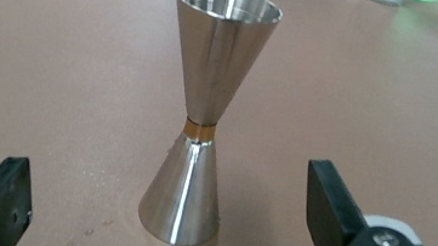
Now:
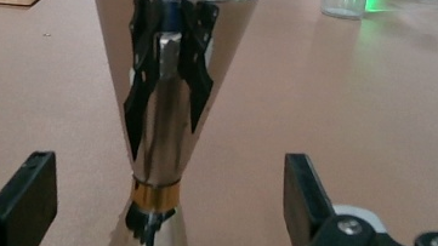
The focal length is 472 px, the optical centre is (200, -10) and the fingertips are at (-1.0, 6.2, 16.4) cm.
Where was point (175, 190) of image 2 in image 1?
[212, 130]
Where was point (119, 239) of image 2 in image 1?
[174, 153]
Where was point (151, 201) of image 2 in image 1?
[196, 133]
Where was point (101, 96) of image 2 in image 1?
[161, 51]
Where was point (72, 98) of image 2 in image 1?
[137, 51]
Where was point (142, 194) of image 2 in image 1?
[191, 128]
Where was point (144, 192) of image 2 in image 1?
[193, 126]
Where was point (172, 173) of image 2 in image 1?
[211, 118]
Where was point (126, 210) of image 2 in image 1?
[181, 135]
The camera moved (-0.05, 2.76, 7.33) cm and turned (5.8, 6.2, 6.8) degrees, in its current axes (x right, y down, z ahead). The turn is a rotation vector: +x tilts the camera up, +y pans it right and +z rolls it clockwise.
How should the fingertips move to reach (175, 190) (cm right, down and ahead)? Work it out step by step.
Same point in image 1: (212, 130)
Lens distortion: small
With the camera's turn undone = (212, 130) rotated by (-5.8, -6.2, -6.8) degrees = (180, 184)
Parallax in y = 184 − 190 = -6 px, too small to triangulate
Estimated depth ≈ 15.1 cm
Right of the camera = (x − centre x) × depth ÷ focal length = (175 − 200) × 15.1 ÷ 472 = -0.8 cm
Down from the camera = (y − centre y) × depth ÷ focal length = (190 − (-10)) × 15.1 ÷ 472 = 6.4 cm
From the fingertips = (right, down, depth) − fingertips = (-0.8, 6.4, 15.1) − (-1.0, 6.2, 16.4) = (0.2, 0.2, -1.3) cm
If I closed now, would that point be between the fingertips? yes
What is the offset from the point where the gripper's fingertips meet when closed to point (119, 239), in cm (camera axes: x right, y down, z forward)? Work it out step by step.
Same point in image 1: (174, 153)
Lens distortion: small
With the camera's turn undone = (174, 153) rotated by (-5.8, -6.2, -6.8) degrees = (144, 216)
Parallax in x = 144 − 119 = 25 px
Pixels from centre = 144 − 200 = -56 px
Depth = (focal length × move right − pixels from centre × move ahead) ÷ parallax = (472 × (-0.05) − (-56) × 7.33) ÷ 25 = (-23.6 − (-410.48)) ÷ 25 = 386.88 ÷ 25 = 15.5 cm
Right of the camera = (x − centre x) × depth ÷ focal length = (119 − 200) × 15.5 ÷ 472 = -2.7 cm
Down from the camera = (y − centre y) × depth ÷ focal length = (239 − (-10)) × 15.5 ÷ 472 = 8.2 cm
From the fingertips = (right, down, depth) − fingertips = (-2.7, 8.2, 15.5) − (-1.0, 6.2, 16.4) = (-1.7, 2.0, -0.9) cm
If I closed now, would that point be between the fingertips? no
